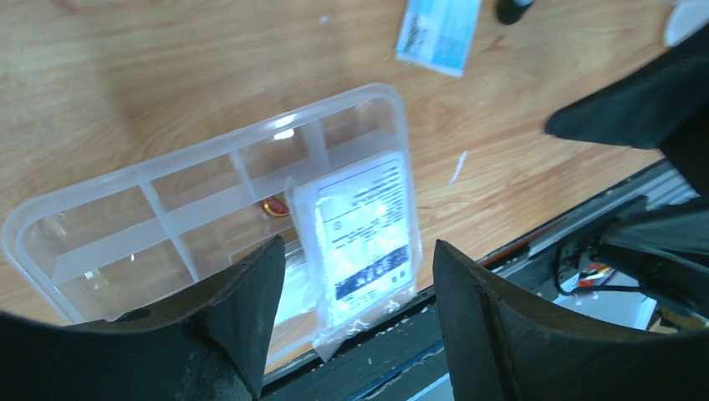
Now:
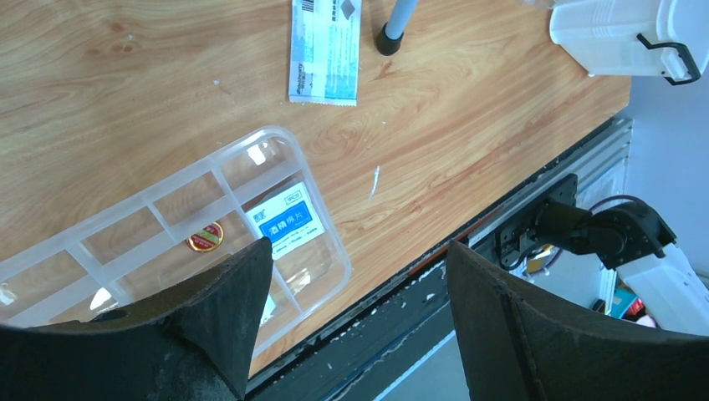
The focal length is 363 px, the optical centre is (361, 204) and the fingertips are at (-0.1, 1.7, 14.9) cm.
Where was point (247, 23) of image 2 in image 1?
out of view
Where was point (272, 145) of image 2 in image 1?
[371, 107]
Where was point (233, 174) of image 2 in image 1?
[324, 133]
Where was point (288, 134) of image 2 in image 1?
[396, 97]
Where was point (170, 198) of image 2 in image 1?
[253, 148]
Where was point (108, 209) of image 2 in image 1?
[183, 149]
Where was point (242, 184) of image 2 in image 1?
[330, 146]
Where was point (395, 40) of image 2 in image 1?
[522, 8]
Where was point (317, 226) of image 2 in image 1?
[399, 207]
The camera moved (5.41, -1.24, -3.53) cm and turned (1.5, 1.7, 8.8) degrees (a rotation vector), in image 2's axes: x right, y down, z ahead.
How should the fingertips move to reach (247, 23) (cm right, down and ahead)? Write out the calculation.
In image 1: out of view, so can't triangulate
Estimated depth ≈ 23.9 cm
Right of the camera ≈ -7.6 cm
Down from the camera ≈ -12.1 cm
Offset = (right, down, depth) - fingertips = (-7.6, -12.1, 23.9) - (-0.1, 1.7, 14.9) = (-7.5, -13.8, 9.0) cm
Between the fingers? no
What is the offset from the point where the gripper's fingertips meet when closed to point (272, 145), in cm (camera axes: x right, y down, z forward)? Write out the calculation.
In image 1: (371, 107)
Lens distortion: small
Without the rotation = (371, 107) rotated by (-1.5, -1.7, -8.8) degrees = (346, 117)
Parallax in x = 346 - 272 = 74 px
Pixels from centre = 346 - 361 = -15 px
Depth = (focal length × move right - pixels from centre × move ahead) / parallax = (363 × 5.41 - (-15) × (-3.53)) / 74 = (1963.83 - 52.95) / 74 = 1910.88 / 74 = 25.8 cm
Right of the camera = (x - centre x) × depth / focal length = (272 - 361) × 25.8 / 363 = -6.3 cm
Down from the camera = (y - centre y) × depth / focal length = (145 - 204) × 25.8 / 363 = -4.2 cm
Offset = (right, down, depth) - fingertips = (-6.3, -4.2, 25.8) - (-0.1, 1.7, 14.9) = (-6.2, -5.9, 10.9) cm
Between the fingers? no
